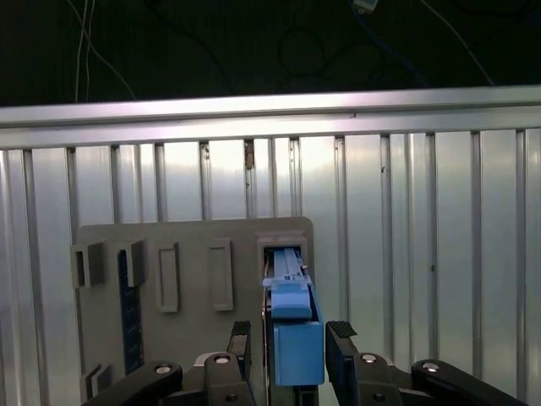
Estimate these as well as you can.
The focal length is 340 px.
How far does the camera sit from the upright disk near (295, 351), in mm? Somewhere near 139 millimeters.
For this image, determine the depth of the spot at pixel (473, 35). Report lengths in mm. Close to 994 millimeters.
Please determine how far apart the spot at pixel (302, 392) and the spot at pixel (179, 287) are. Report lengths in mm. Looks like 173 millimeters.
